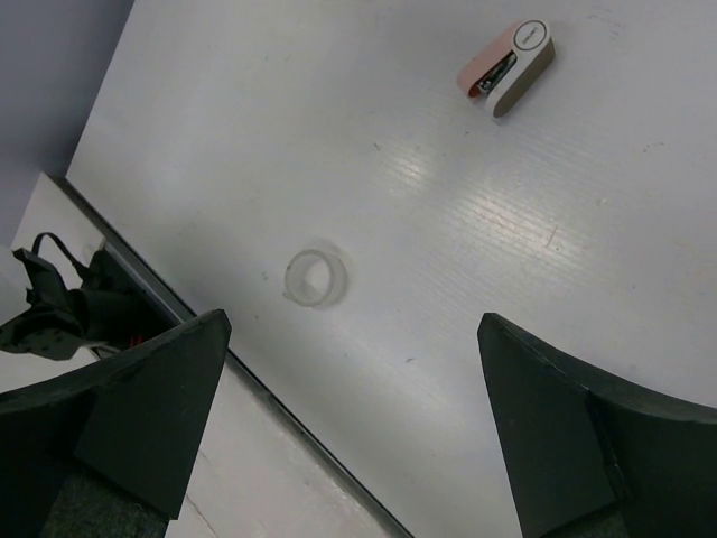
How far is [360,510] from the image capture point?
348 millimetres

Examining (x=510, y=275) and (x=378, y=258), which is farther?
(x=378, y=258)

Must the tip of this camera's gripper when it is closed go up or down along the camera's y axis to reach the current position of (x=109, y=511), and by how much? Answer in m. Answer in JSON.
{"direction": "down", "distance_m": 0.029}

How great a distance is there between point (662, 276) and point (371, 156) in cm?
22.9

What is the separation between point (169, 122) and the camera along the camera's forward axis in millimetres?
505

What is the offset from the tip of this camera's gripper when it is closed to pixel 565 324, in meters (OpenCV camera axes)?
(0.137, 0.020, 0.142)

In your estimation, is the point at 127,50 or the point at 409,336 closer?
the point at 409,336

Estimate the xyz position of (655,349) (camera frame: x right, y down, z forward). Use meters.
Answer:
(0.175, 0.051, 0.265)

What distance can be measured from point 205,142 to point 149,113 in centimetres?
11.4

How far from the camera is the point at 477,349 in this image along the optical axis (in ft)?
1.041

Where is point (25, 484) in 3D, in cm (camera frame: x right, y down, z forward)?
(-5.1, 3.2, 6.4)

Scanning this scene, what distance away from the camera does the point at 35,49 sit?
21.57 inches

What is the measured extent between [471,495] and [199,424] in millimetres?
251

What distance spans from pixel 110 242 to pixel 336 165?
1.063ft

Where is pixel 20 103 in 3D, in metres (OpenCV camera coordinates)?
(-0.453, -0.211, 0.567)

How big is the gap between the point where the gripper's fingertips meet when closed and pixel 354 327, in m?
0.221

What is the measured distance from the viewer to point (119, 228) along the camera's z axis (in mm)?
538

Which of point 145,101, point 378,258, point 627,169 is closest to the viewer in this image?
point 627,169

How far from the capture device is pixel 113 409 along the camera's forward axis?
8.5cm

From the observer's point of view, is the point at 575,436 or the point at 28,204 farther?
the point at 28,204

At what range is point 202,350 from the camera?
12.9cm

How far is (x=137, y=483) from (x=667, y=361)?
285 mm

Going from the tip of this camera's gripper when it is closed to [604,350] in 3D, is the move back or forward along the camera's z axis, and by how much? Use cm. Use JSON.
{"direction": "forward", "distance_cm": 13.0}

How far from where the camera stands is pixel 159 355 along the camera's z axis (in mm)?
104

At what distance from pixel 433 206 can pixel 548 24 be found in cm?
15.2

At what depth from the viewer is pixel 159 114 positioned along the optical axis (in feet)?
1.692

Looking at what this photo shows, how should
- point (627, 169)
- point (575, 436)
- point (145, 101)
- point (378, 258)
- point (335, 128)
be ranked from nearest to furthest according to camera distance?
point (575, 436)
point (627, 169)
point (378, 258)
point (335, 128)
point (145, 101)
